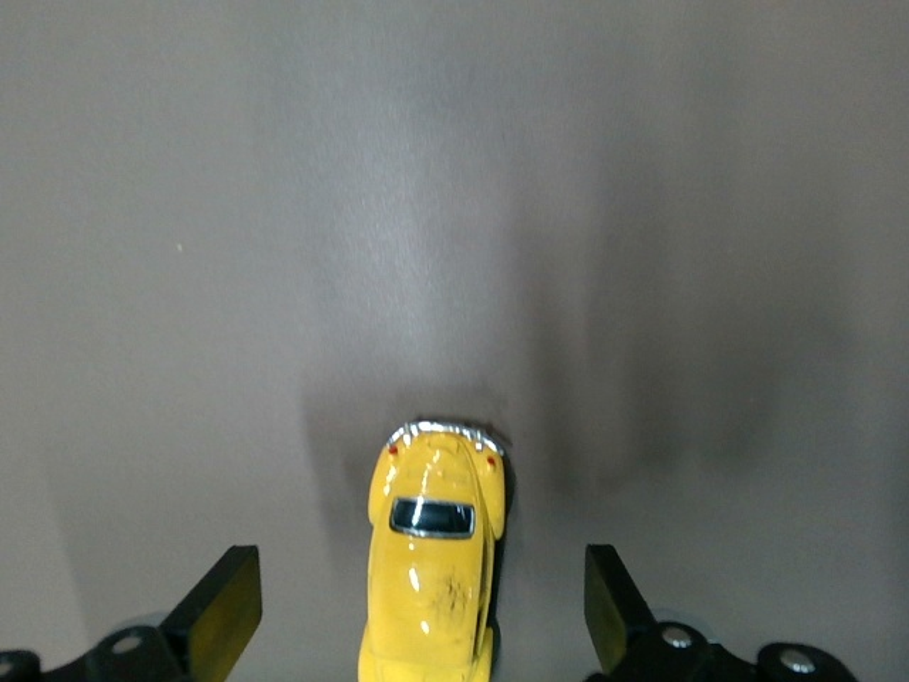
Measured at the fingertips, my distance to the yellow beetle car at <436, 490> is 1.9 cm.
